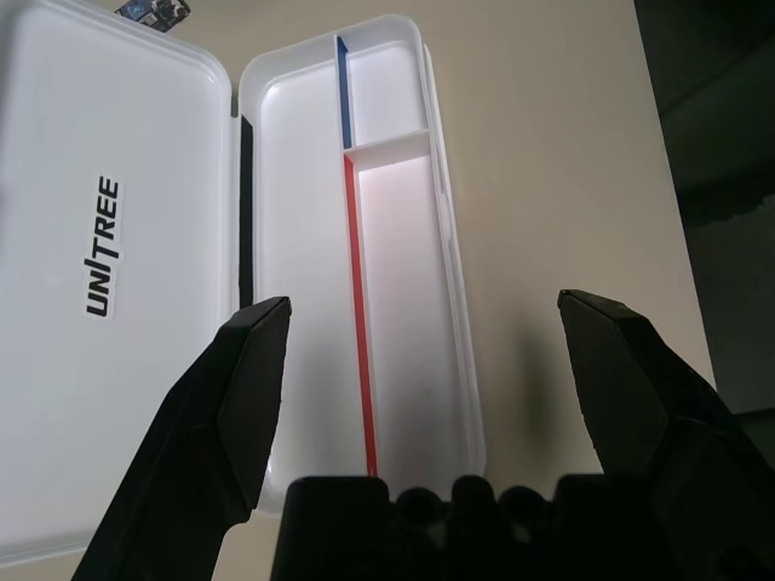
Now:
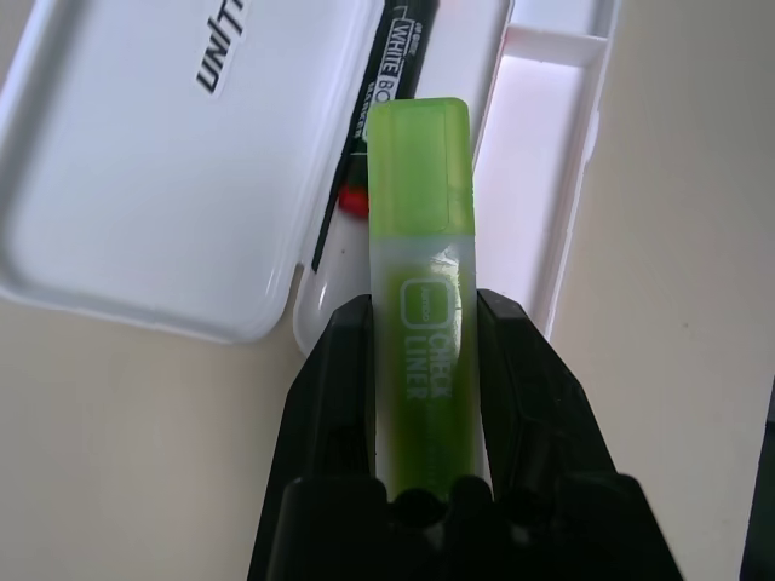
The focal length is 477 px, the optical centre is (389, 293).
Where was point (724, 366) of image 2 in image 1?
hidden
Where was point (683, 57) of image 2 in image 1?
[515, 109]
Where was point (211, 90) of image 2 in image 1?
[103, 314]
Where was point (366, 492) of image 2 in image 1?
on the gripper
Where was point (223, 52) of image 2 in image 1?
[106, 279]
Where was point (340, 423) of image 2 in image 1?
on the gripper
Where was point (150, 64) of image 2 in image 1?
[40, 318]
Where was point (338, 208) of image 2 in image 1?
hidden
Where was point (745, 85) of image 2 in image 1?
[578, 110]
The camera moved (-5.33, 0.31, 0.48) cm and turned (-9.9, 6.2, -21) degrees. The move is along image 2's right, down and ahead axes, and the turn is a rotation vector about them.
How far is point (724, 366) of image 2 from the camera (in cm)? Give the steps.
Same point in image 1: hidden, so can't triangulate
Estimated depth ≈ 16.6 cm
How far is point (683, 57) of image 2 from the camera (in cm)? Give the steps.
Same point in image 1: (515, 109)
Lens distortion: small
With the camera's turn undone = (515, 109) rotated by (9.9, -6.2, 21) degrees = (544, 69)
Shift in x = 544 - 683 = -139 px
Pixels from centre = 544 - 389 = 155 px
Depth = (focal length * move right - pixels from centre * move ahead) / shift = (477 * (-5.33) - 155 * 0.48) / (-139) = (-2542.41 - 74.4) / (-139) = -2616.81 / (-139) = 18.8 cm
